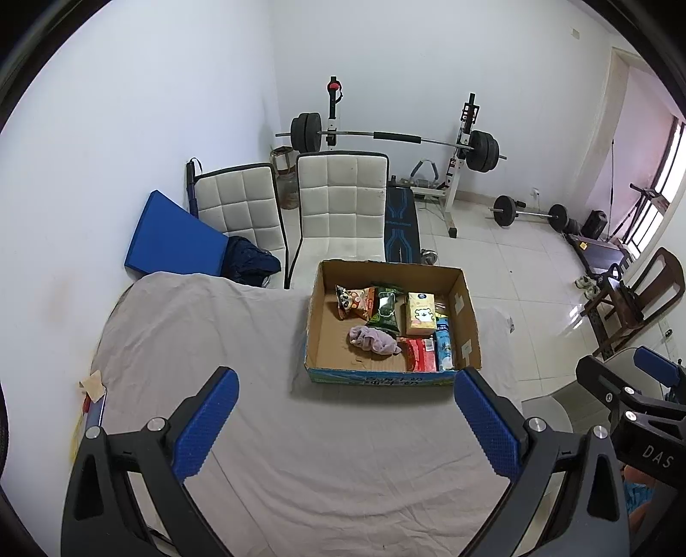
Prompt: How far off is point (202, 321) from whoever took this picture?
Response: 604 mm

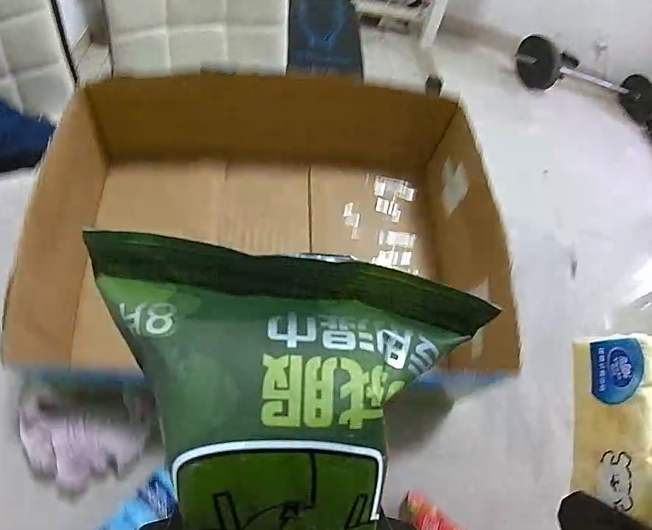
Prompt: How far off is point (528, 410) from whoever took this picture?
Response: 372 mm

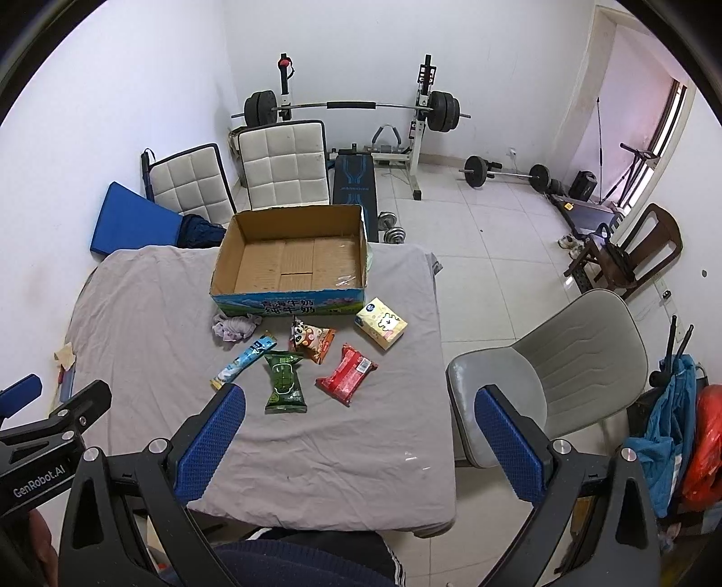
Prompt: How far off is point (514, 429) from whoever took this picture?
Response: 82 mm

